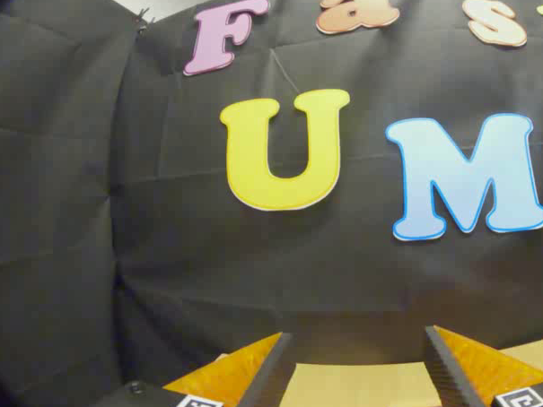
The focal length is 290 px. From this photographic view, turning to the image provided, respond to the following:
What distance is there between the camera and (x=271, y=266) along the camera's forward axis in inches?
29.47

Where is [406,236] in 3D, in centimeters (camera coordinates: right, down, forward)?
(31.8, 9.2, 62.7)

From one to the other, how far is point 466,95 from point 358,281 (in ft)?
2.215

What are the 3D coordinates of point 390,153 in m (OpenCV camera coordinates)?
(0.300, -0.147, 0.675)

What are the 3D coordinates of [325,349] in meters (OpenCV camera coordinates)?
(0.118, 0.447, 0.676)

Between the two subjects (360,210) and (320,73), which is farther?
(320,73)

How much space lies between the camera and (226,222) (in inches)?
32.22

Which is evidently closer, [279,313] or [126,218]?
[279,313]

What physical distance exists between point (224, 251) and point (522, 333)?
0.897 meters

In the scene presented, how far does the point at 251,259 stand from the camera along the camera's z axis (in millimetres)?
774

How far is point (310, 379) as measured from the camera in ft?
1.995

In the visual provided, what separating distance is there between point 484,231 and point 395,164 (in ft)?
0.992

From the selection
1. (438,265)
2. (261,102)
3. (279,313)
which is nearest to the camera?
(438,265)

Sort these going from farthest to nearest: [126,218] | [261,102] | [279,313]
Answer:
[126,218] → [261,102] → [279,313]

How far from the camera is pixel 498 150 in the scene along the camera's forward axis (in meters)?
0.552

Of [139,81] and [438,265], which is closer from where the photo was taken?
[438,265]

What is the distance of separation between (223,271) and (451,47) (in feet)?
3.474

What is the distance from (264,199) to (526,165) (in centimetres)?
72.6

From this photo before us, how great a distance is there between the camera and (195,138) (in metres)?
0.909

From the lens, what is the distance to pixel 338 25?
85.0cm

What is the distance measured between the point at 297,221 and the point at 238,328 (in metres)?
0.403

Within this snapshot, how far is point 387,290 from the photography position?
63.1cm

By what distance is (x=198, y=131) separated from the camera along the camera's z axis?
91.0 centimetres
